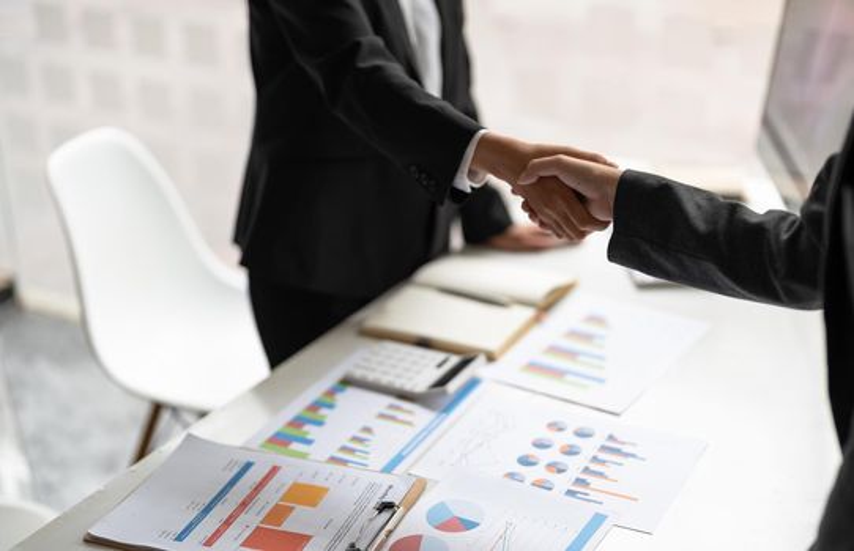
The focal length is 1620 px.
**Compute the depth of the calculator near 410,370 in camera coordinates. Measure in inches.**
I'd estimate 75.1 in.

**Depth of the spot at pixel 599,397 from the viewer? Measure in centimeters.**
Roughly 187.2 cm.

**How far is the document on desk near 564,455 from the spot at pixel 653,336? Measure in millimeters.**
Around 342 mm.

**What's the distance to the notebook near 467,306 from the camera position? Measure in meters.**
Around 2.069 m.

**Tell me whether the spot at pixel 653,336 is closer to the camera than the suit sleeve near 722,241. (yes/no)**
no

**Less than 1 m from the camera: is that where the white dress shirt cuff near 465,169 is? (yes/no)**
no

